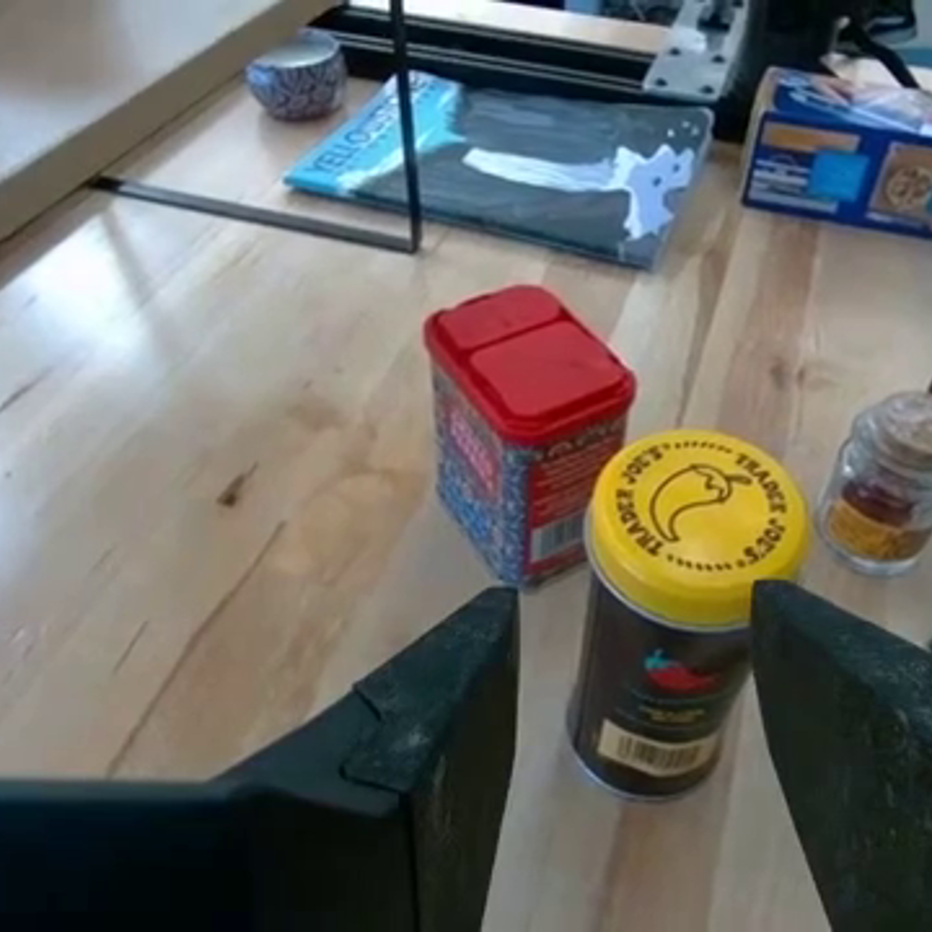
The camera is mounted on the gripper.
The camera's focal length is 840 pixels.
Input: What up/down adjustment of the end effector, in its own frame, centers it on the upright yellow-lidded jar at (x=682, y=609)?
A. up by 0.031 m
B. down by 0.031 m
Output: B
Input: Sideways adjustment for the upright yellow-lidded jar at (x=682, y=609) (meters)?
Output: Right by 0.017 m
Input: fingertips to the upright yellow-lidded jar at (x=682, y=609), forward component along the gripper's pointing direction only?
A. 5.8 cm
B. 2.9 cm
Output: A
